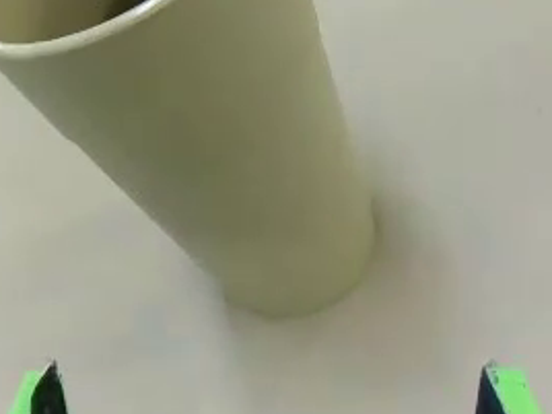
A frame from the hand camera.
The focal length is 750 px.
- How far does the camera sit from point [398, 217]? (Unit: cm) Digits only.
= 28.6
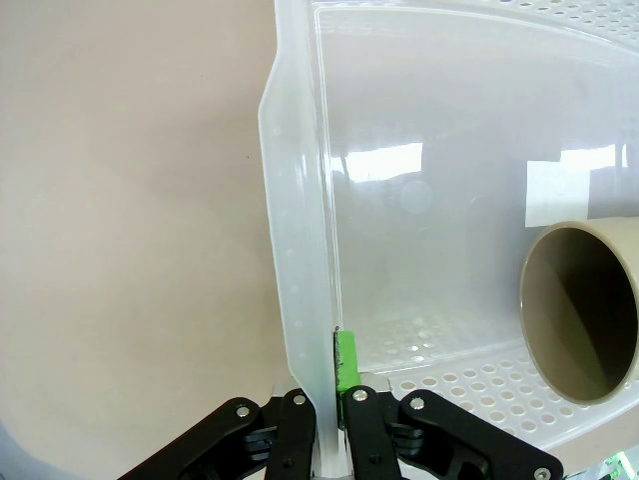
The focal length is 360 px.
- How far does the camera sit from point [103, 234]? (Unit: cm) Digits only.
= 20.3
